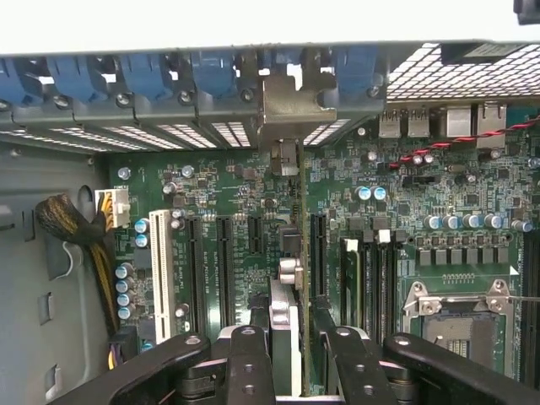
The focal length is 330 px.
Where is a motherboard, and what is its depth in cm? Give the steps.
Position in the image: (415, 244)
Edge pixels: (116, 231), (529, 253)
Size in pixels = sqrt((529 - 116)^2 + (253 - 231)^2) = 414 px
True size ≈ 27.8 cm
Depth = focal length * true size / size in pixels = 330 * 27.8 / 414 = 22.2 cm
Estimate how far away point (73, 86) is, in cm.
9.6
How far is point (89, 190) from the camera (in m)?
0.21
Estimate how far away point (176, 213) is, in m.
0.21
